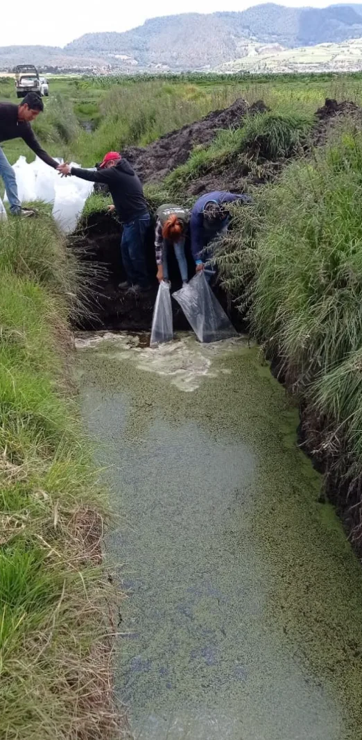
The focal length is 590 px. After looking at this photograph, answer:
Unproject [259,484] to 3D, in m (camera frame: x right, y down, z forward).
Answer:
(0.41, 0.59, 3.07)

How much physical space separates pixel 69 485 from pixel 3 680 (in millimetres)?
793

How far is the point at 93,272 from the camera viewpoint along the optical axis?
4.90 meters

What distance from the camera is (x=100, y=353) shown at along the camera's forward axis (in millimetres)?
4650

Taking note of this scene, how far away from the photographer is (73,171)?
4.71 m

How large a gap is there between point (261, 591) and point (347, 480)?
693mm

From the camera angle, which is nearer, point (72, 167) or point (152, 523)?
point (152, 523)

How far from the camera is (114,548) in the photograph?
8.64 ft

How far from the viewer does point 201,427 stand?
3565mm

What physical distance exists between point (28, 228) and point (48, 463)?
2.22 m

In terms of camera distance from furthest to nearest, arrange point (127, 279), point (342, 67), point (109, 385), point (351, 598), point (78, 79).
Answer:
point (78, 79), point (342, 67), point (127, 279), point (109, 385), point (351, 598)

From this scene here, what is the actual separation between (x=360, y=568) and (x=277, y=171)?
3300mm

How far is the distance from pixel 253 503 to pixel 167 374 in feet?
5.03

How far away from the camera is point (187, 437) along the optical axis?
3.47m

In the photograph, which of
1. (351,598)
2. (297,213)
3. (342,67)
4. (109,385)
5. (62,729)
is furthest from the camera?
(342,67)

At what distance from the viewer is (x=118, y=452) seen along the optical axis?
330 cm

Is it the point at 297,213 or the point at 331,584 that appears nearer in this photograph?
the point at 331,584

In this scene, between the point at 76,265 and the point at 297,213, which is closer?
the point at 297,213

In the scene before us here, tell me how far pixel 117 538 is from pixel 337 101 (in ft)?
19.5

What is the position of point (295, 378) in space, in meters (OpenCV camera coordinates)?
(0.66, 0.05, 3.44)

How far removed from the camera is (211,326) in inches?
187

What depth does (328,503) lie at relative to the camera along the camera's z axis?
9.68 ft

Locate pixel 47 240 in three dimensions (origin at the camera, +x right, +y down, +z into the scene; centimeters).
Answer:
(-94, -91, 418)
